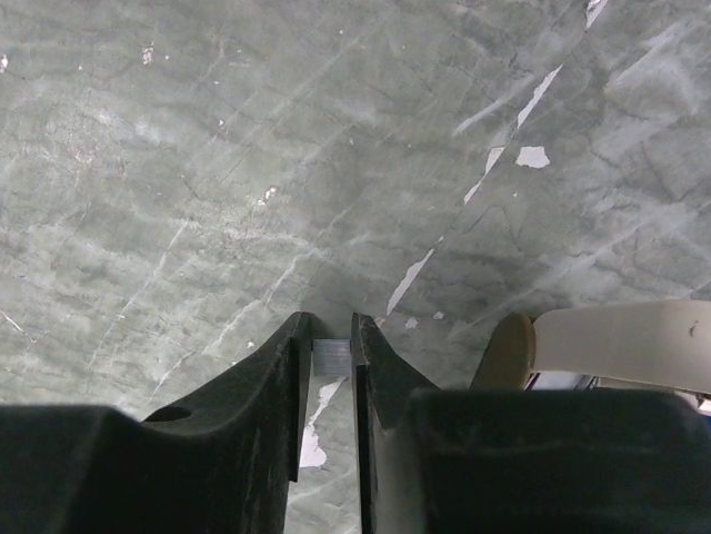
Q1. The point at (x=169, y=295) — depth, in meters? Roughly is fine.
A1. 0.15m.

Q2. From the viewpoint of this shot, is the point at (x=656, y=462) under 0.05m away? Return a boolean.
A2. True

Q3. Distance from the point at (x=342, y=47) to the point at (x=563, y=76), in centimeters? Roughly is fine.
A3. 6cm.

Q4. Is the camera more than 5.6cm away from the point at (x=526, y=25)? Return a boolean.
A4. True

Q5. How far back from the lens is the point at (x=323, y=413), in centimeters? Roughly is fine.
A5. 17cm.

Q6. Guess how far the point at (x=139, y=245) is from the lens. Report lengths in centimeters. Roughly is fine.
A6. 14cm.

